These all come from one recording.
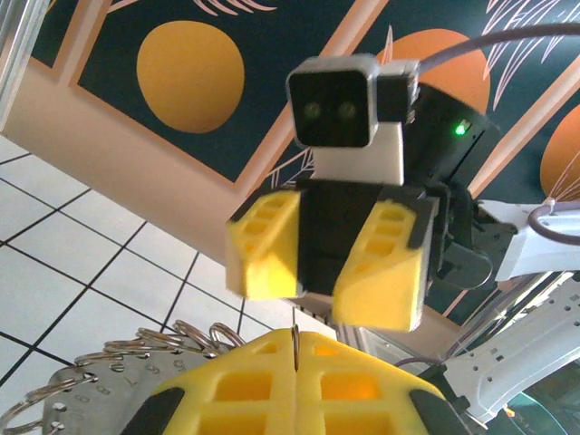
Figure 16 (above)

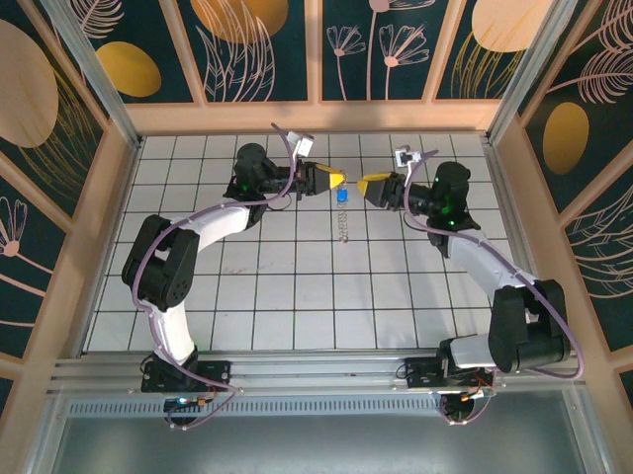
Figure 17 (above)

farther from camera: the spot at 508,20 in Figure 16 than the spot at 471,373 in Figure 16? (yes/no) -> Yes
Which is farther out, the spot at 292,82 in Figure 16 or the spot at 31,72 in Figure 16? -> The spot at 31,72 in Figure 16
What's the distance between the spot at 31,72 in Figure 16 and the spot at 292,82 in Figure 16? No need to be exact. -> ~61 centimetres
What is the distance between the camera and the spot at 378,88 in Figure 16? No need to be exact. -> ~17 centimetres
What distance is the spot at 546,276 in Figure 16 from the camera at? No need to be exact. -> ~60 centimetres
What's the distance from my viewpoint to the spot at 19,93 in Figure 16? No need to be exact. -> ~60 centimetres
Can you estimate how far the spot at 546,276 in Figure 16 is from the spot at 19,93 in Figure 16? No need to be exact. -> ~94 centimetres
